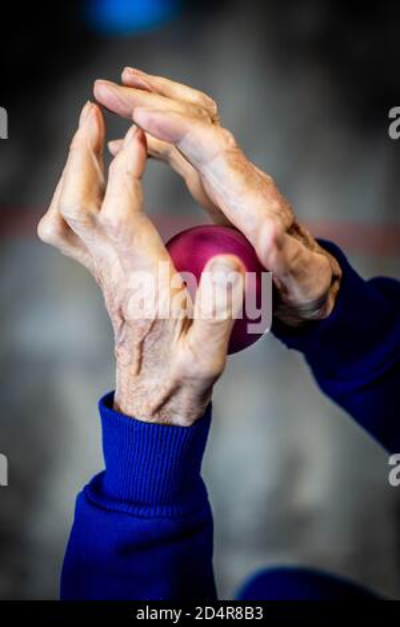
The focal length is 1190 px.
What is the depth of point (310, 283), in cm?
72.7
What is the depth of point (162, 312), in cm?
66.5
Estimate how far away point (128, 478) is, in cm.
67.7
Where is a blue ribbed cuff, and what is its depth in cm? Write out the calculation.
Pixel: (151, 463)
Edges: (103, 440), (204, 488)
Span in pixels = sqrt((204 - 103)**2 + (488 - 440)**2) = 112 px
Real span ~ 6.4 cm
Depth = focal length * real span / span in pixels = 1190 * 6.4 / 112 = 68.0 cm
